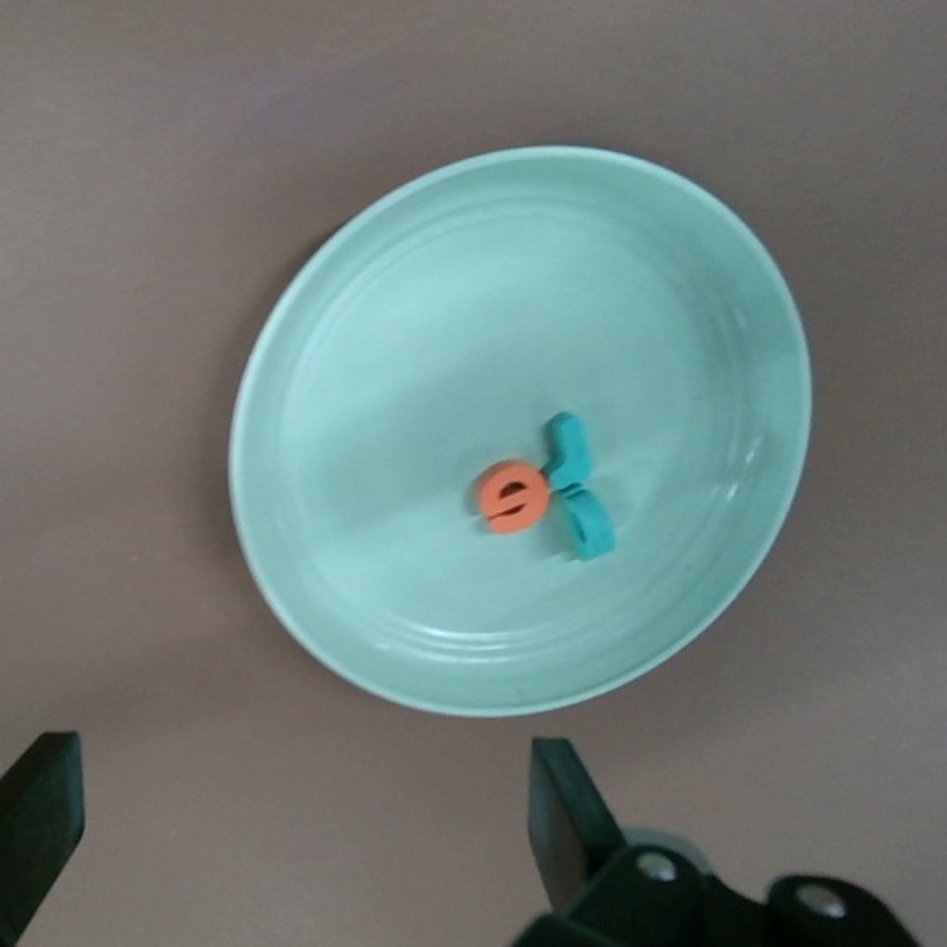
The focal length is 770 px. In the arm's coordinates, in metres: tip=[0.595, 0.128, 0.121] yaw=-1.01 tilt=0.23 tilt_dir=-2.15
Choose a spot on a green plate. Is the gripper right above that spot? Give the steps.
Green plate: pixel (320, 395)
Spot straight below the gripper: (298, 553)
Offset right in the picture ≈ 0.010 m
Offset up in the picture ≈ 0.053 m
Picture right, in the arm's axes = (cos(yaw), sin(yaw)) = (cos(-1.01), sin(-1.01)) = (0.532, -0.847)
Picture up, in the arm's axes = (-sin(yaw), cos(yaw)) = (0.847, 0.532)
Move = offset right × picture right + offset up × picture up = 0.010 × (0.532, -0.847) + 0.053 × (0.847, 0.532) = (0.050, 0.020) m
New position = tip + move = (0.595, 0.128) + (0.050, 0.020) = (0.645, 0.148) m
Length of the move = √(0.050² + 0.020²) = 0.054 m
Lined up (within 0.02 m)? 0.054 ≥ 0.02, so no
